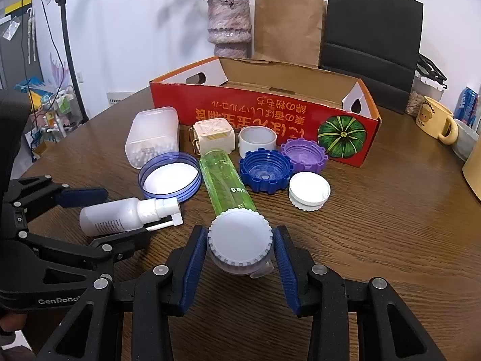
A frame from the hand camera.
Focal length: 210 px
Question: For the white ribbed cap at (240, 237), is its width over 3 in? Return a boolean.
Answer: false

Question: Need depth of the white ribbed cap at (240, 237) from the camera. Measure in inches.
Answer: 4.4 in

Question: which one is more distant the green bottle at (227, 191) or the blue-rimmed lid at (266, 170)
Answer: the blue-rimmed lid

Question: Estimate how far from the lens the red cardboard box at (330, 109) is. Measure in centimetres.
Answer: 20.2 cm

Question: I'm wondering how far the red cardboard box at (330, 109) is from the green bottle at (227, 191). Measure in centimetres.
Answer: 14.3 cm

